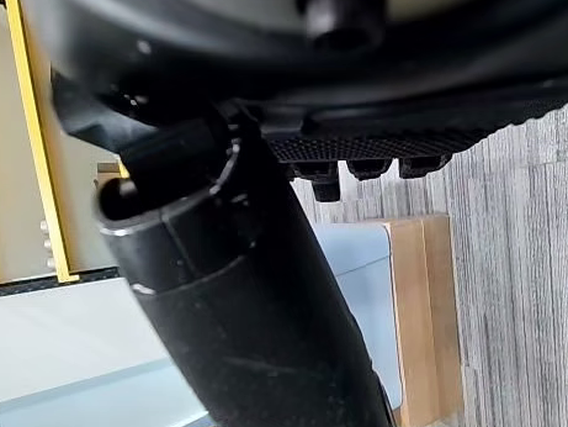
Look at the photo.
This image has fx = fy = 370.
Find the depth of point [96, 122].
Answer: 6.4 cm
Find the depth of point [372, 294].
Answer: 71.3 cm
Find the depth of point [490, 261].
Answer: 67.0 cm
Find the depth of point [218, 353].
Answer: 6.7 cm
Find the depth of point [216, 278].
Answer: 6.3 cm
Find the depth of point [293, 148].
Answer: 8.6 cm
